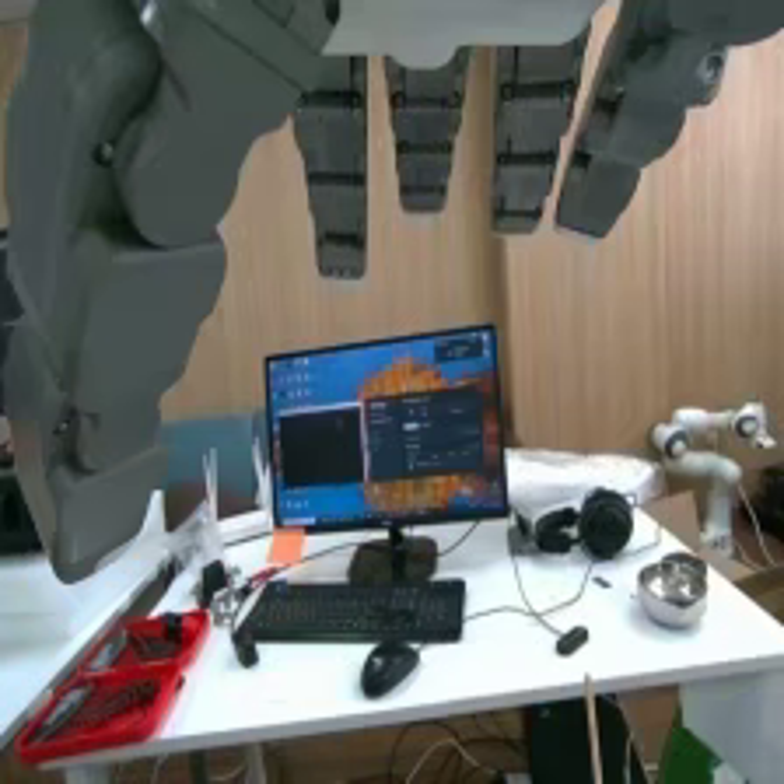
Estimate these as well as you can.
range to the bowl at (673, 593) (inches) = 31.9
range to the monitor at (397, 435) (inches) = 43.3
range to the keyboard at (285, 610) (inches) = 38.9
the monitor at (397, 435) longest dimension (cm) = 53.9
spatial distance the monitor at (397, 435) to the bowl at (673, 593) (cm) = 58.2
